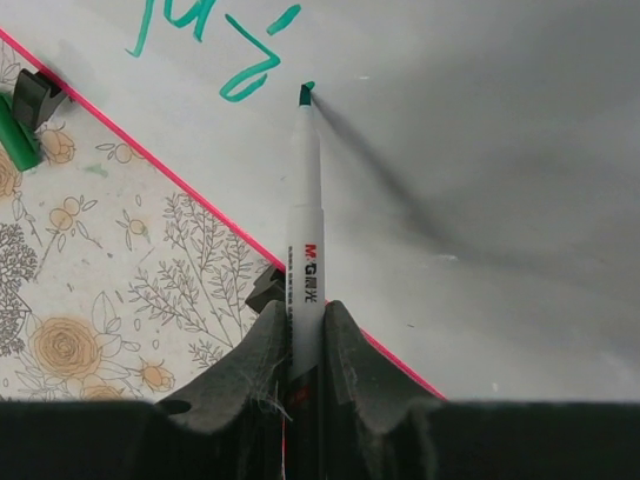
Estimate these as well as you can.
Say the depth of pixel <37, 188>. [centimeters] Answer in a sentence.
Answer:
The z-distance from the camera to pixel <37, 188> is 26.8cm.
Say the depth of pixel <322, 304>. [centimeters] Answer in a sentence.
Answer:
The z-distance from the camera to pixel <322, 304> is 13.0cm.
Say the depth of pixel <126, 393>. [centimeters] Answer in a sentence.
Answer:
The z-distance from the camera to pixel <126, 393> is 29.8cm.
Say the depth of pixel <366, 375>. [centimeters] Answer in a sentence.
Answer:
The z-distance from the camera to pixel <366, 375> is 8.8cm.
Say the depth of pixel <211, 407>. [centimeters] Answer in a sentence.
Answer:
The z-distance from the camera to pixel <211, 407> is 7.3cm.
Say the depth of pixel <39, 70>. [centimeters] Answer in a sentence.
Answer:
The z-distance from the camera to pixel <39, 70> is 22.9cm.
